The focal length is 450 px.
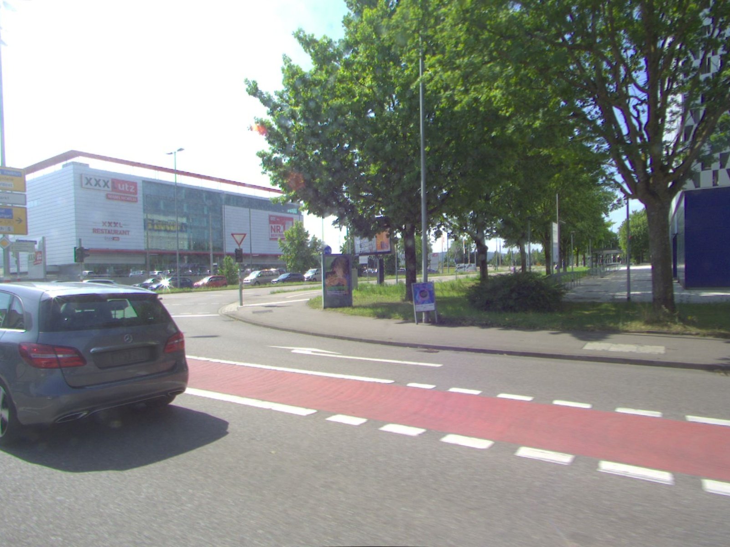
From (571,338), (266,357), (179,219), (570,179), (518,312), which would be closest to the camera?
(266,357)

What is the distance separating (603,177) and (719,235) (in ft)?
49.7

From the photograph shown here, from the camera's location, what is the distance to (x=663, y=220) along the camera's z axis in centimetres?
1120

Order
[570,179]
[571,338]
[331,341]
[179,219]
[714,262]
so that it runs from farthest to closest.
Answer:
[179,219] → [714,262] → [570,179] → [331,341] → [571,338]

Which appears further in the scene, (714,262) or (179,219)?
(179,219)

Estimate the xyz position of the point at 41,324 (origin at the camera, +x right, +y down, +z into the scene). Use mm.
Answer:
(-3045, 461, 4258)

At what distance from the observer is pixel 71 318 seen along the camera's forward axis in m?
4.27

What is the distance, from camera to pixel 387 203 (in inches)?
715

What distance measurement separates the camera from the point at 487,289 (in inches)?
650

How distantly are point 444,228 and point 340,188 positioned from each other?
8.25 metres

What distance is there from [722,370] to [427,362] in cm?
507

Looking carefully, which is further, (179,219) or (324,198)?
(179,219)

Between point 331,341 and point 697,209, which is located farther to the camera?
point 697,209

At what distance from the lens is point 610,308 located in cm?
1567

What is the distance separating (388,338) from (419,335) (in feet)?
2.88

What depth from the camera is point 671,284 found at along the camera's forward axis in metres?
11.1

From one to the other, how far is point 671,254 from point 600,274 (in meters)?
34.0

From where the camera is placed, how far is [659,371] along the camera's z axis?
7754mm

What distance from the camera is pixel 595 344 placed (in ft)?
32.7

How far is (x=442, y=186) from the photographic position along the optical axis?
1787cm

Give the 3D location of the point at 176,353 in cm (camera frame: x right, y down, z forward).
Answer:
(-209, 85, 498)

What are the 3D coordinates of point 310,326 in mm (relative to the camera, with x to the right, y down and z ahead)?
(-1774, 1658, 14707)

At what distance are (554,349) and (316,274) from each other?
2099 inches
